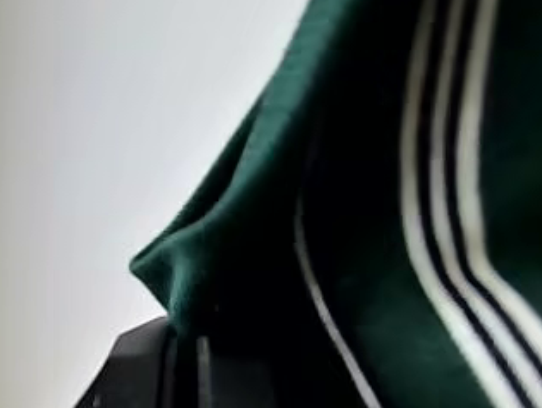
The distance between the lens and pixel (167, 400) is 0.06 m.
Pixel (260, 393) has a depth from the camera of 0.06 m.
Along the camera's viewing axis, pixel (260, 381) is 0.07 m out.
